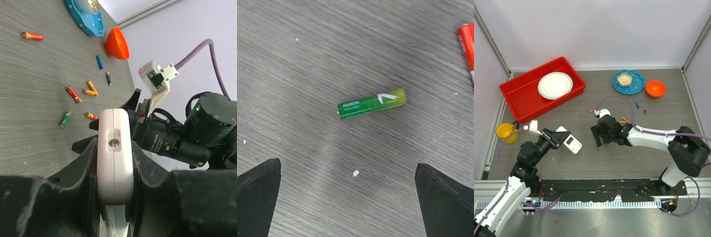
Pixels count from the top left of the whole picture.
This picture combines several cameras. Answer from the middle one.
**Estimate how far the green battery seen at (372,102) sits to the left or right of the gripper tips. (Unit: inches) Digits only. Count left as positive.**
-0.6

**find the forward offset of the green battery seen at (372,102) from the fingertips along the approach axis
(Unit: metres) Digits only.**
0.037

